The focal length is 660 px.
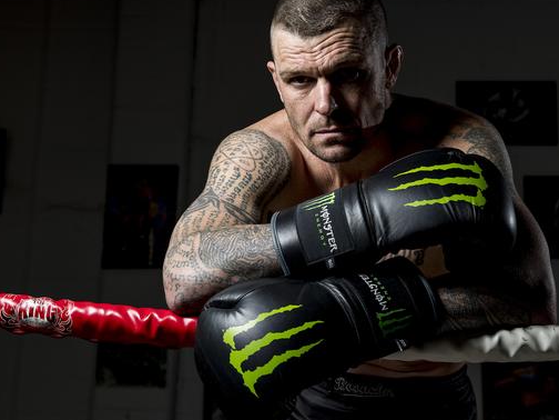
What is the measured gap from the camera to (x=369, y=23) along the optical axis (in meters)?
1.19

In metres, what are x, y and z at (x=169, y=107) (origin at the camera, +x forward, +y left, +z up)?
(3.59, 0.60, 0.56)

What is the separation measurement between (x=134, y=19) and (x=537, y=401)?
2.89 m

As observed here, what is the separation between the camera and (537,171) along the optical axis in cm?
345

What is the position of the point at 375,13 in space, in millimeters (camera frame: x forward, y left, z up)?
(1218, -177, 361)

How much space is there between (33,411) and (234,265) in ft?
9.46

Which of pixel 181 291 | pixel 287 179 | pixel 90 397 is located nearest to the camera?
pixel 181 291

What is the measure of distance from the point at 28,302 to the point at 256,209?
455mm

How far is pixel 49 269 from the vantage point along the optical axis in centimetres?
356

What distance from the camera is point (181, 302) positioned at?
1.07 meters

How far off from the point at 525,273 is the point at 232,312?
45 cm

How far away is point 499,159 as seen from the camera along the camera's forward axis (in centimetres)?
123

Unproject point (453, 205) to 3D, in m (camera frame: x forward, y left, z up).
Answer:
(0.88, -0.23, 0.01)

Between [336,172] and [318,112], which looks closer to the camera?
[318,112]

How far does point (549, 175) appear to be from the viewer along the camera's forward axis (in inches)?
136

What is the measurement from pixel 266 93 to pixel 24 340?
1842mm

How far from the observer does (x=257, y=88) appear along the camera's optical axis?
364 cm

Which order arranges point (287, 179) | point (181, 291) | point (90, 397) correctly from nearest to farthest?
1. point (181, 291)
2. point (287, 179)
3. point (90, 397)

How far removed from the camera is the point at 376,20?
1220 mm

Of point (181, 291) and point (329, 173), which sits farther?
point (329, 173)

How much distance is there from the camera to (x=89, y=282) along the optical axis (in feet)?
11.6

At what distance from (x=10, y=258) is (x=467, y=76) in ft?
8.76

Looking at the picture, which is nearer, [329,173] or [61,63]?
[329,173]
